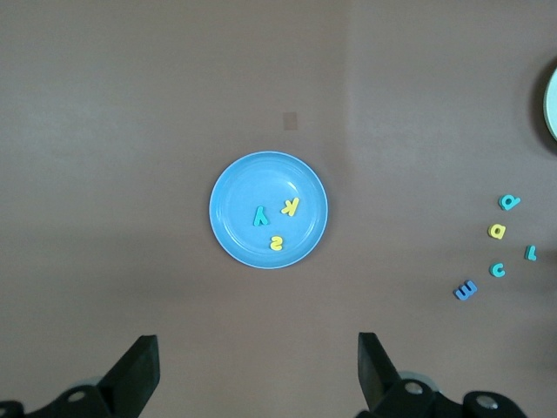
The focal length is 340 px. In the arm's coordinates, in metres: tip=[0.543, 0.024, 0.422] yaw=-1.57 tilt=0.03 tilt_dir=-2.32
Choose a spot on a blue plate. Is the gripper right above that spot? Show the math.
Blue plate: at (265, 231)
Where the gripper would land: (269, 221)
Error right in the picture ≈ -0.007 m
Error up in the picture ≈ -0.017 m
Picture right, in the arm's axes = (cos(yaw), sin(yaw)) = (cos(-1.57), sin(-1.57)) = (0.001, -1.000)
Picture up, in the arm's axes = (-sin(yaw), cos(yaw)) = (1.000, 0.001)
Move = error right * picture right + error up * picture up = -0.007 * (0.001, -1.000) + (-0.017) * (1.000, 0.001) = (-0.017, 0.007) m
New position = tip + move = (0.543, 0.024) + (-0.017, 0.007) = (0.526, 0.031) m
Distance to move = sqrt((-0.017)^2 + 0.007^2) = 0.018 m
Lined up (within 0.02 m)? 0.018 < 0.02, so yes
